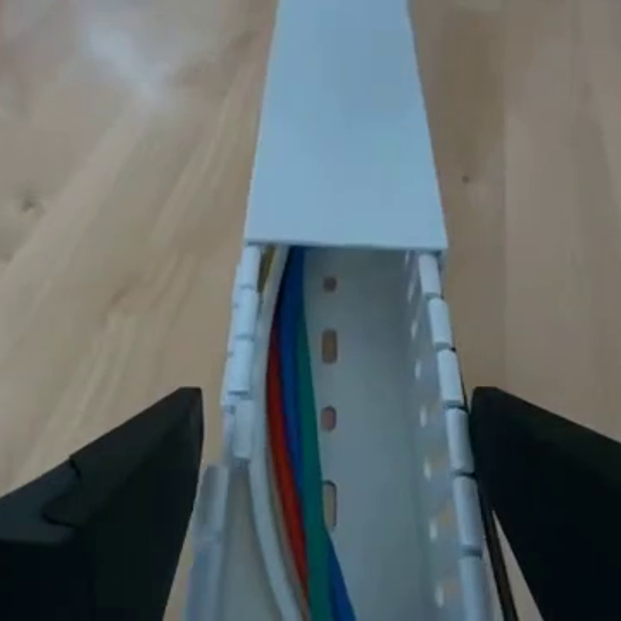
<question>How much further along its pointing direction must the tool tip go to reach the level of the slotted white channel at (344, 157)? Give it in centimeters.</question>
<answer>5.7</answer>
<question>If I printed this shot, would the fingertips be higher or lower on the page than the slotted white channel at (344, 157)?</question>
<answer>Lower.</answer>
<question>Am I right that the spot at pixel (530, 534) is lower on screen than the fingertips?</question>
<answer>Yep.</answer>
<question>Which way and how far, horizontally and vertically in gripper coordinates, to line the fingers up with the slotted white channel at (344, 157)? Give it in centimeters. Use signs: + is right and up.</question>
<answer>[0.3, 4.4]</answer>
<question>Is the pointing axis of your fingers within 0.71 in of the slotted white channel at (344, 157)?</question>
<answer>Nope.</answer>
